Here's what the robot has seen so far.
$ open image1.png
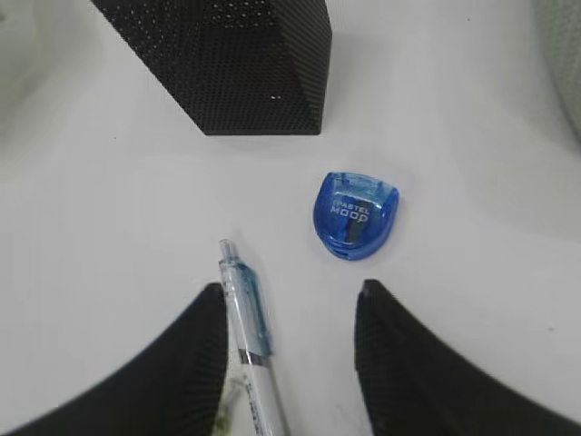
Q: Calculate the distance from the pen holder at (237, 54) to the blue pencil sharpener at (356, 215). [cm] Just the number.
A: 8.9
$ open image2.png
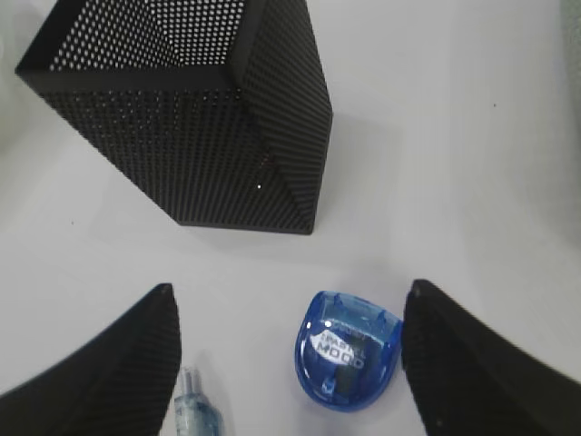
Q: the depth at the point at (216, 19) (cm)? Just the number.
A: 19.3
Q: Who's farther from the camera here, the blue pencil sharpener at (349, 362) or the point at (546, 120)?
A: point at (546, 120)
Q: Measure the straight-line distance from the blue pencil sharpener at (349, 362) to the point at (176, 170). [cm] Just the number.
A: 9.7
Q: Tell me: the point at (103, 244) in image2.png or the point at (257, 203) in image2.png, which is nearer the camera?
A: point at (257, 203) in image2.png
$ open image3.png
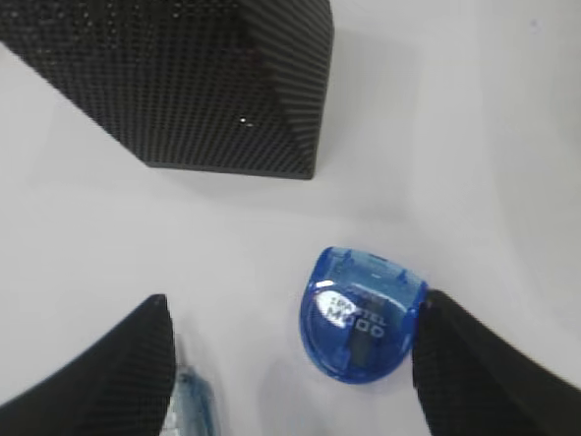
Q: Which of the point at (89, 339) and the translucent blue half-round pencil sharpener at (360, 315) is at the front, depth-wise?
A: translucent blue half-round pencil sharpener at (360, 315)
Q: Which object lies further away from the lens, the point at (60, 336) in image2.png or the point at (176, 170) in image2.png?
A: point at (60, 336) in image2.png
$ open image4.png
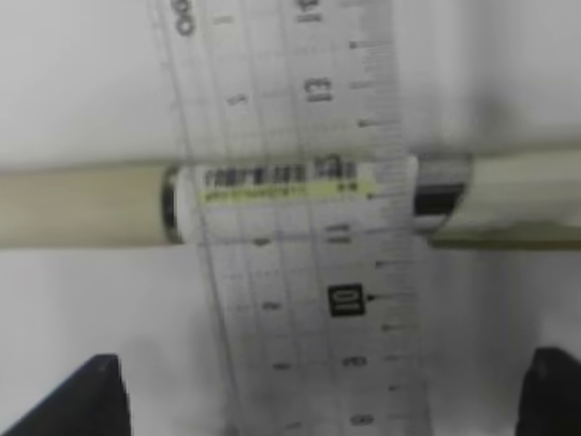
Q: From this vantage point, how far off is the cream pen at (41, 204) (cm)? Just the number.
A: 11.1
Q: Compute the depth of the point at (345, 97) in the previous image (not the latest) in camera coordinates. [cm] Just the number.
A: 19.3
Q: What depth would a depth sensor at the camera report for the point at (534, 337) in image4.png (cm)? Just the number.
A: 12.0
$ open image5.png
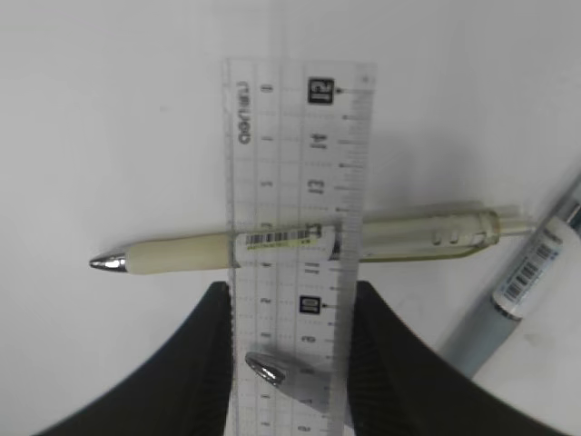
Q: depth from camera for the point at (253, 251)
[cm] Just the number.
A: 14.3
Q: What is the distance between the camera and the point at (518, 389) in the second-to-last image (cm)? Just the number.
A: 12.4
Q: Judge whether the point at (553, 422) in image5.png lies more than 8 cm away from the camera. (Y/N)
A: Y
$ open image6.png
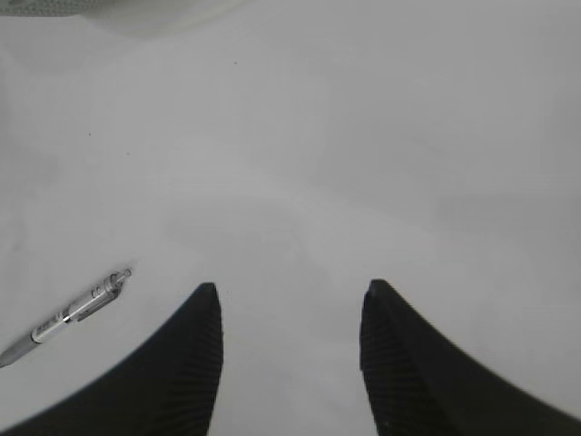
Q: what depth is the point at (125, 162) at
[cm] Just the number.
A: 30.5
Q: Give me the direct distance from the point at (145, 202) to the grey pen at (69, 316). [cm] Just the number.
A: 10.6
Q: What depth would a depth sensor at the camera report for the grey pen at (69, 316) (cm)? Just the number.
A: 32.8
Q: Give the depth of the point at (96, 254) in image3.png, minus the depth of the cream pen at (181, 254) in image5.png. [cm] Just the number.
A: 4.3
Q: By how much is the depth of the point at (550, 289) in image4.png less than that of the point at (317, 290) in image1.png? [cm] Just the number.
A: 9.8
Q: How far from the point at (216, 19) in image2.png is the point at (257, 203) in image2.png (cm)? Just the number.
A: 8.2
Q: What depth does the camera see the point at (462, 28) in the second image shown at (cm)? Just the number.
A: 23.9
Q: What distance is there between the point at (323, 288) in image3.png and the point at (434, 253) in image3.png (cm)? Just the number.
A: 4.2
